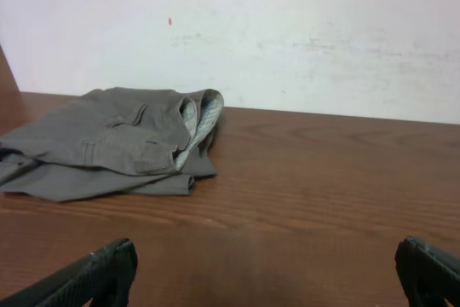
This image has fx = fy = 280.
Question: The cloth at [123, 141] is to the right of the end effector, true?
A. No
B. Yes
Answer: A

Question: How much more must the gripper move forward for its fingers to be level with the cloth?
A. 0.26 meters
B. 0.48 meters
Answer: A

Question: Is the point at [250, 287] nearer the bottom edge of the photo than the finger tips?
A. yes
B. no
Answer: A

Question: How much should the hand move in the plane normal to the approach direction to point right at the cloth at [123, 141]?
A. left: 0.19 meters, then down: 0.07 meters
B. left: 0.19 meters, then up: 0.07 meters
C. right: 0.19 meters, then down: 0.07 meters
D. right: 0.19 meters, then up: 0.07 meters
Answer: A

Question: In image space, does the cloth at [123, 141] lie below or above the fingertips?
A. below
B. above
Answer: B

